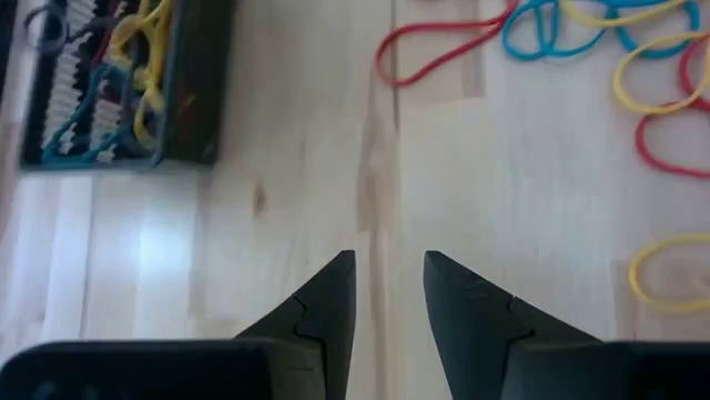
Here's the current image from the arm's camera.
Would you say pixel column 254, row 366 lies more than 8 cm from where the camera is? (yes/no)
Answer:
No
Hey, which is nearer the camera, pixel column 585, row 195 or pixel column 476, row 320?
Answer:
pixel column 476, row 320
Assess if pixel column 327, row 272 is at a larger distance from the camera than pixel column 586, row 316. (yes/no)
Answer:
No
Does the camera see pixel column 294, row 308 at a greater distance than pixel column 675, row 48? (yes/no)
Answer:
No
How far is pixel column 294, row 308 located from pixel column 675, row 48 (cm)? Digits only.
Answer:
18.6
